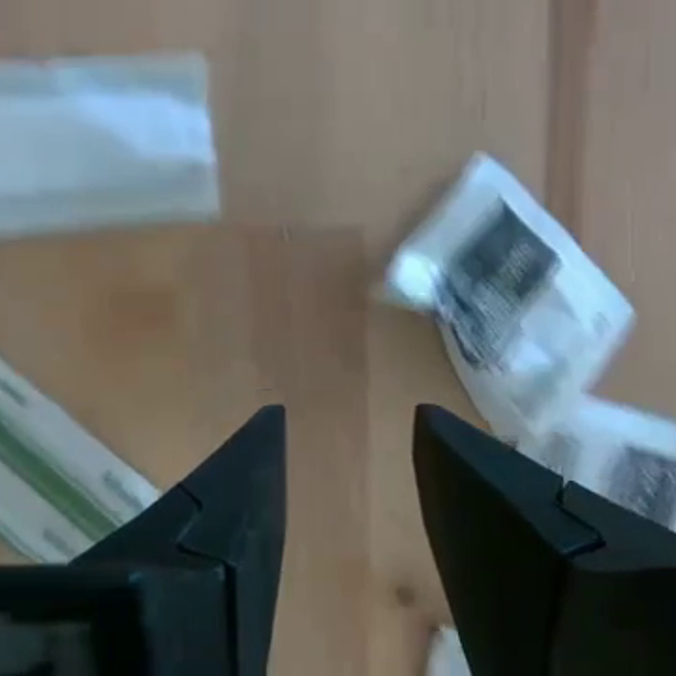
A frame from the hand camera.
The estimated length of the white packet near (492, 271) is 6 centimeters.
Measured across, the white packet near (492, 271) comes to 4 centimeters.
